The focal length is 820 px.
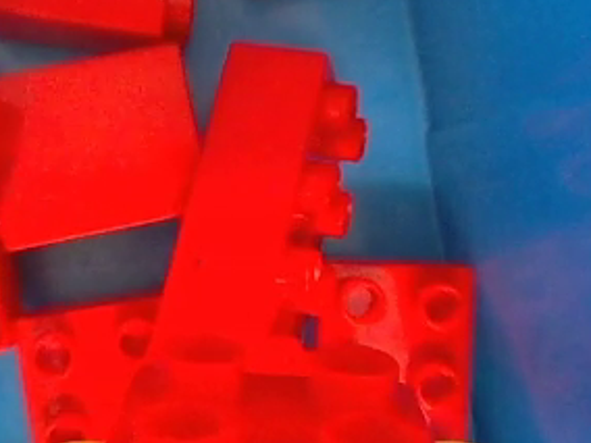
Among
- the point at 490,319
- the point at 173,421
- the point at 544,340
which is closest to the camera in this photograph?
the point at 173,421

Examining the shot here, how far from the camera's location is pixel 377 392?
3.15 inches

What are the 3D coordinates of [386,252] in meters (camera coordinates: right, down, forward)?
(0.020, 0.007, 0.185)

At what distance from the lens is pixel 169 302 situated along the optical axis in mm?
147

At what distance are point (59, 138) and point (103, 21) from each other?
0.023 meters

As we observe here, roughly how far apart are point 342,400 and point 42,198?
0.273 ft

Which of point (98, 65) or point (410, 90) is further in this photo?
point (410, 90)

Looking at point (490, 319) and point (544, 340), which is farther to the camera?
point (490, 319)

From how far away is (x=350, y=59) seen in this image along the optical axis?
0.603ft

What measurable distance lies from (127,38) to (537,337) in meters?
0.091

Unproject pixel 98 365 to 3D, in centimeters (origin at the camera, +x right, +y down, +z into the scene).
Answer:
(-3.8, 2.8, 15.8)

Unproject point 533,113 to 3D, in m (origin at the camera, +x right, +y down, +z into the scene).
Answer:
(0.039, -0.018, 0.134)

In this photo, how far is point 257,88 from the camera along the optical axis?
151mm

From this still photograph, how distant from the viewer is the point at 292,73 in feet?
0.500

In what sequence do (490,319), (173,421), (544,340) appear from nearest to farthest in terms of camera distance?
(173,421) < (544,340) < (490,319)

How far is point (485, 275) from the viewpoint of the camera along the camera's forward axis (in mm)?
164

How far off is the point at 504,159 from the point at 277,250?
4.4 cm

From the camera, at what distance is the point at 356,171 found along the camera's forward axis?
7.29 inches

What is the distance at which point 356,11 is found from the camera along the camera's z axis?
18.3 centimetres

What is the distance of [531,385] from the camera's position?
5.95 inches

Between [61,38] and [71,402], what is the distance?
0.072m

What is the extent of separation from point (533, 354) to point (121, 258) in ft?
0.284
